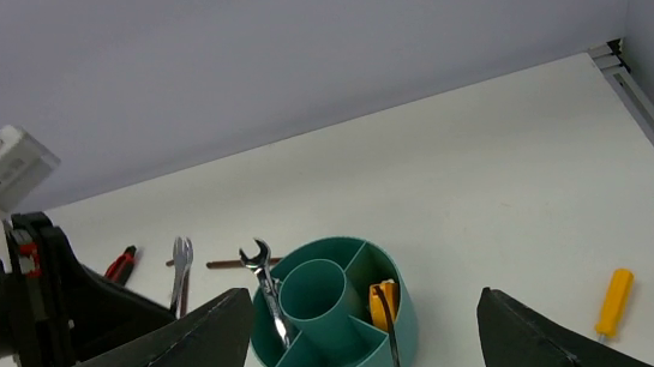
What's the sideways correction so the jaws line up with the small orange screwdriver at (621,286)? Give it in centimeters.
I'd say 23.4 centimeters to the right.
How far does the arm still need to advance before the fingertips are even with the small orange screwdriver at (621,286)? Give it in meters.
About 0.163 meters, forward only.
